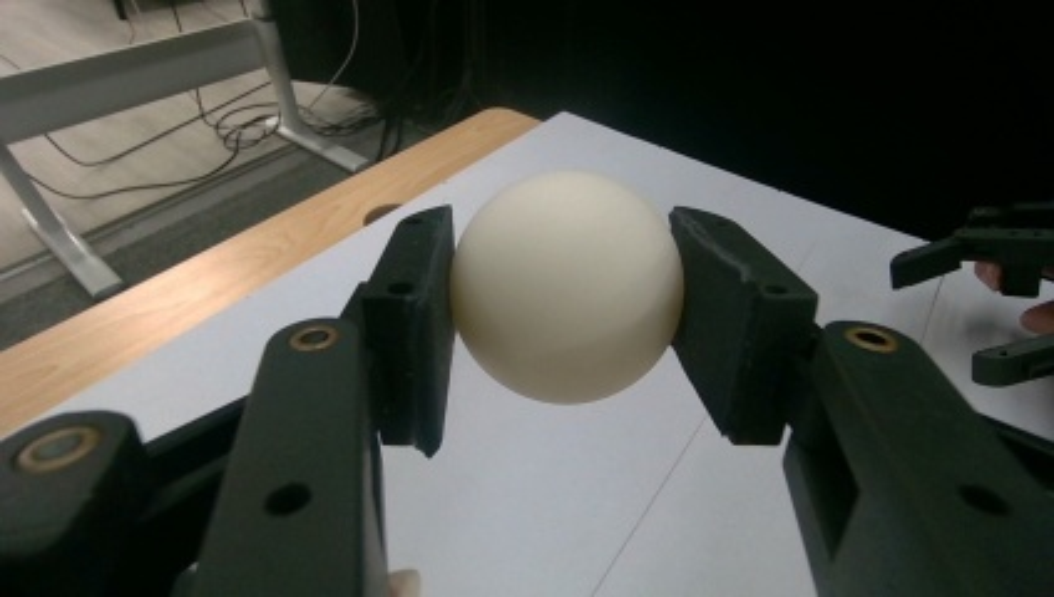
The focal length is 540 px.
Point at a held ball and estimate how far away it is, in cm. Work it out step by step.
Position in the image: (568, 302)
Endpoints: (453, 288), (682, 288)
Size in the image = 682 - 453 = 229 px
Physical size ≈ 4.3 cm
Distance = focal length * physical size / size in the image = 540 * 4.3 / 229 = 10.1 cm
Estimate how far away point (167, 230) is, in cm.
154.6
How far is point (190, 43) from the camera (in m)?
1.552
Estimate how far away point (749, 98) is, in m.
1.082
